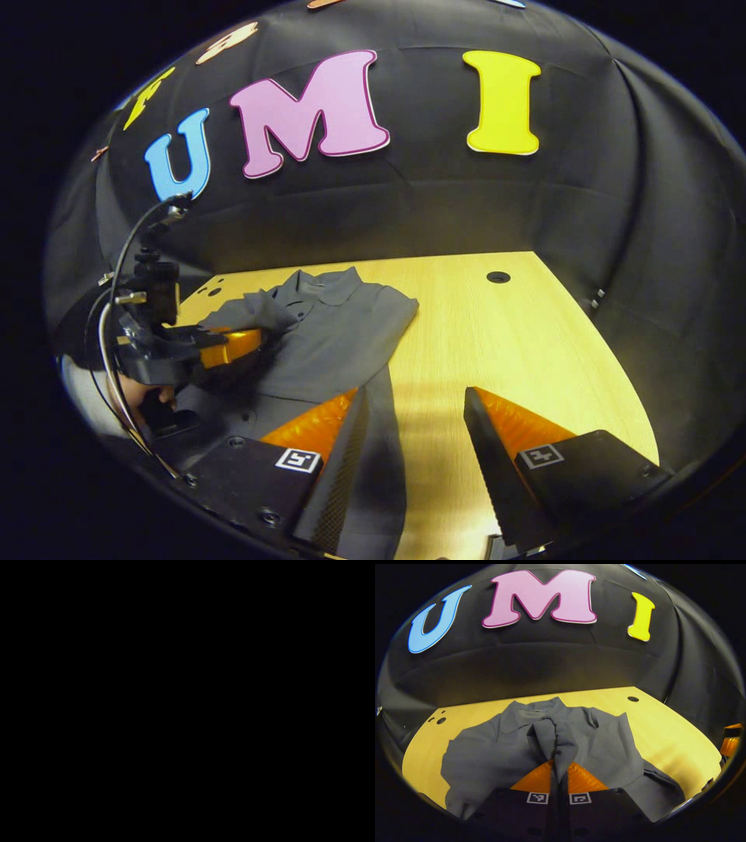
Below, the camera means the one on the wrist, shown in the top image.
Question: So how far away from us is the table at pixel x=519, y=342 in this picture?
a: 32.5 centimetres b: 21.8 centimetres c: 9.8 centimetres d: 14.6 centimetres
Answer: a

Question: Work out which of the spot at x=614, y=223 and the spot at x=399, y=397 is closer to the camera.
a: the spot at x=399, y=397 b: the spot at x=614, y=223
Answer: a

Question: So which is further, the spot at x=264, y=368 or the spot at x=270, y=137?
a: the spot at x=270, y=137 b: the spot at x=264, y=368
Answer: a

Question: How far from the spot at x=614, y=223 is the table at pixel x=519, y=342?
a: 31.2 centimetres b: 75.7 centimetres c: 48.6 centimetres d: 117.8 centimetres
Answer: c

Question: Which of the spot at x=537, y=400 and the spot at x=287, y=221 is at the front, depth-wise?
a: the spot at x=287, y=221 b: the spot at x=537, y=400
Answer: b

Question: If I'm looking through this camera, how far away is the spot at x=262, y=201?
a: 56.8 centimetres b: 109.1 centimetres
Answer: a

